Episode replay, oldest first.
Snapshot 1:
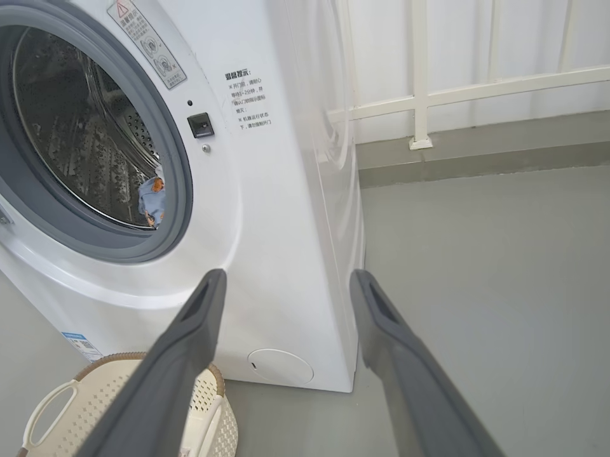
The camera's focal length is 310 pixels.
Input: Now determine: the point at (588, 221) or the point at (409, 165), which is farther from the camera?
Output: The point at (409, 165) sits farther back.
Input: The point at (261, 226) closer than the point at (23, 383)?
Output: yes
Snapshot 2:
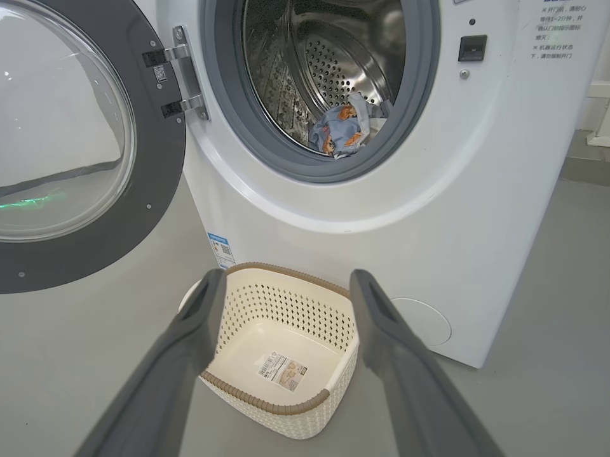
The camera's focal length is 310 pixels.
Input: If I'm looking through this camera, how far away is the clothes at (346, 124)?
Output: It's 50.4 cm away.
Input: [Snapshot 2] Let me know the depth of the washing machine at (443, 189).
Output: Maybe 36.2 cm.
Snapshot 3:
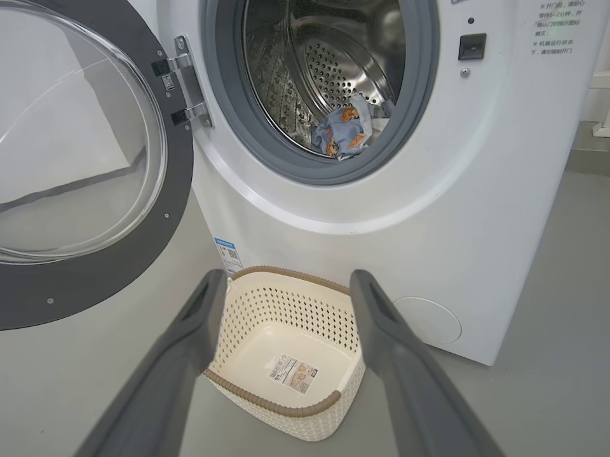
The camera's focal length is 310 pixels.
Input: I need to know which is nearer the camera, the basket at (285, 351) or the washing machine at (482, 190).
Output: The washing machine, I think.
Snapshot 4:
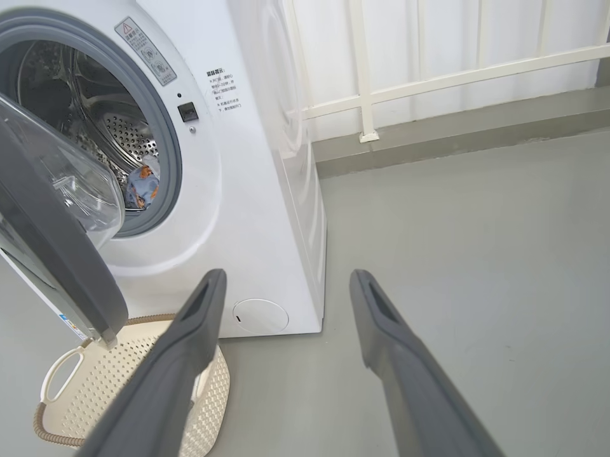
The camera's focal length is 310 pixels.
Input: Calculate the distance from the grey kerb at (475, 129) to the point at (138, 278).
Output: Just about 109.4 cm.
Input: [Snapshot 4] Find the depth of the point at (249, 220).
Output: Close to 45.3 cm.
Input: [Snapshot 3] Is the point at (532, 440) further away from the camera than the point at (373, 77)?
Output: no
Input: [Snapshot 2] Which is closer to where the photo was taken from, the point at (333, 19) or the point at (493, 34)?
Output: It's the point at (493, 34).
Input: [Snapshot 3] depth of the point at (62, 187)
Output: The camera is 37.2 cm from the point at (62, 187).
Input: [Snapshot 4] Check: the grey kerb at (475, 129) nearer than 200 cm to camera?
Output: yes
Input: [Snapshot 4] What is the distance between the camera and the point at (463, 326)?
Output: Estimated at 56.2 cm.
